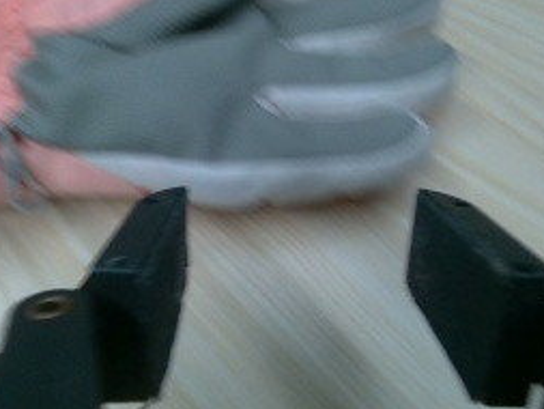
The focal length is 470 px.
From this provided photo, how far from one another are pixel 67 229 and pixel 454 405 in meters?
0.13

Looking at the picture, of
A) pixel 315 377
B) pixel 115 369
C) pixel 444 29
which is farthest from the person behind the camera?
pixel 444 29

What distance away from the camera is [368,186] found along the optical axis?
0.468ft

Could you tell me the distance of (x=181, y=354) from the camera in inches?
5.30

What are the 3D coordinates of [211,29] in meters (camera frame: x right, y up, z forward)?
(-0.020, 0.059, 0.154)

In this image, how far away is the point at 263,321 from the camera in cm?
14.0

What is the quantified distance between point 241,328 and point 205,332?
1.1 cm

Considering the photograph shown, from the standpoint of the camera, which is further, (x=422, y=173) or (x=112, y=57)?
(x=422, y=173)

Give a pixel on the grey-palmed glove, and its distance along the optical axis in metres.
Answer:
[228,113], 0.142 metres

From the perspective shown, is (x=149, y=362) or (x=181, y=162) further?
(x=181, y=162)

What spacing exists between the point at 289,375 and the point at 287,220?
49 mm

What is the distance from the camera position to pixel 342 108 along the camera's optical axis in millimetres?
148

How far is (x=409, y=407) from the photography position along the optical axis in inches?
5.08

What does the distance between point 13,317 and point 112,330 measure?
14 millimetres

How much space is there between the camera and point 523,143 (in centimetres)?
17.2

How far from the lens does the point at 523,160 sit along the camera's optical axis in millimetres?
169

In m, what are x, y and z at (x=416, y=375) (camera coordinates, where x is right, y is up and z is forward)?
(0.040, -0.047, 0.133)

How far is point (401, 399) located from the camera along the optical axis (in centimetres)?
13.0
